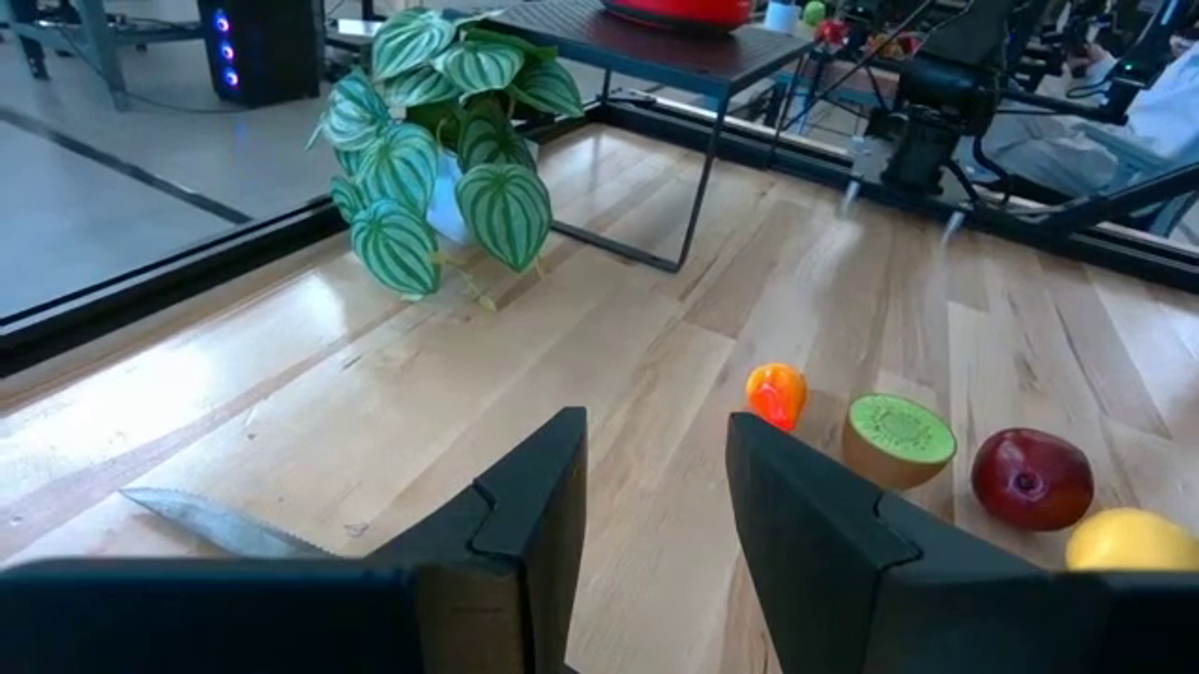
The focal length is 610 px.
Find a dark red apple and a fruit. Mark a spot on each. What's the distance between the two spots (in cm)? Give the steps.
Dark red apple: pixel (1031, 474), depth: about 27.2 cm
Fruit: pixel (896, 439), depth: about 28.2 cm
Gap in the image plane: about 5.9 cm
Depth gap = 28.2 - 27.2 = 1.0 cm
Total distance = sqrt(gap in the image plane^2 + depth gap^2) = sqrt(5.9^2 + 1.0^2) = 6.0 cm
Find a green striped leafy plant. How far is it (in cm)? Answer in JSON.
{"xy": [459, 81], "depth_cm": 35.5}
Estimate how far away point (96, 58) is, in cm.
273.4
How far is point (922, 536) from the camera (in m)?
0.063
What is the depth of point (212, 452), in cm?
25.3
